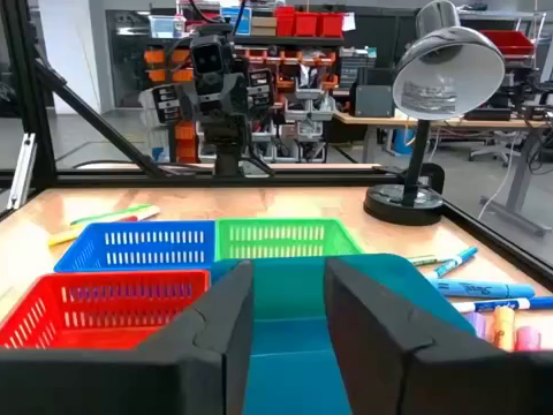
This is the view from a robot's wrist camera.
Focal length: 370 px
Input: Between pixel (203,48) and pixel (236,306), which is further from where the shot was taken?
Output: pixel (203,48)
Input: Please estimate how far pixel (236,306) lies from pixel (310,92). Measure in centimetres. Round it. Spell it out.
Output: two hundred twenty-five centimetres
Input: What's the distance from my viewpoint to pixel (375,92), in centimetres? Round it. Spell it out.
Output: two hundred thirty-one centimetres
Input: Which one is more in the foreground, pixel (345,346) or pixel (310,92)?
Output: pixel (345,346)
